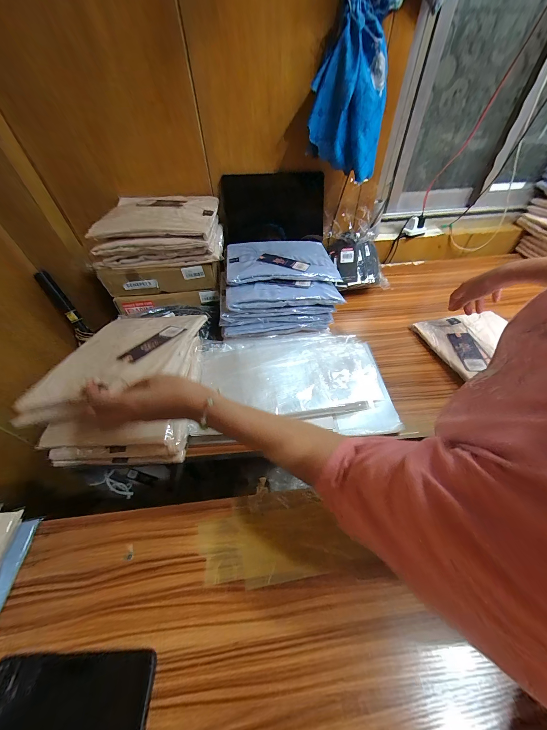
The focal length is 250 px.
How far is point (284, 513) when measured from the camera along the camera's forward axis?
36.8 cm

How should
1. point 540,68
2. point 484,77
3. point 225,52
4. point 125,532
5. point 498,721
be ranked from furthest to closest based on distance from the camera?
1. point 484,77
2. point 540,68
3. point 225,52
4. point 125,532
5. point 498,721

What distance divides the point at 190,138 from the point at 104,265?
0.445m

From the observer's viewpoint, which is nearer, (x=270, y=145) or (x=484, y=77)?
(x=270, y=145)

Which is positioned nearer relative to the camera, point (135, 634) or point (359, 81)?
point (135, 634)

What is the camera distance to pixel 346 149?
21.55 inches

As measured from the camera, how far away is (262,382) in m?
0.473

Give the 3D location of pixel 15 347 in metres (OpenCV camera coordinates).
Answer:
(-0.642, -0.043, 0.624)

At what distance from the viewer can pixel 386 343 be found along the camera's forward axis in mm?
609

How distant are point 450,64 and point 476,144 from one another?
0.801 ft

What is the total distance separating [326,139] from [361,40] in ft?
0.448

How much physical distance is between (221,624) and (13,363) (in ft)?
2.413

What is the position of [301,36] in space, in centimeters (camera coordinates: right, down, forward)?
(5.9, -69.3, 52.9)

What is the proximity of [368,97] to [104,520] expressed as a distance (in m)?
0.880

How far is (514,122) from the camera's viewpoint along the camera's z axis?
69.3 centimetres

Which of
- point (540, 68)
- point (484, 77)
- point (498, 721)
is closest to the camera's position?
point (498, 721)

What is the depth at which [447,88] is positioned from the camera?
2.432ft

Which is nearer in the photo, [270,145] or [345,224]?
[270,145]

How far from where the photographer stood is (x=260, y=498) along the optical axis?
1.258 feet

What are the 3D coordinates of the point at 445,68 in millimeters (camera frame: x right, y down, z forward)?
(479, -826, 699)

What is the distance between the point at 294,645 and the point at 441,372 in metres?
0.521

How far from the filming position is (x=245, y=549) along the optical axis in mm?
342

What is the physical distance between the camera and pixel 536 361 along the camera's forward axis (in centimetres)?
18.5
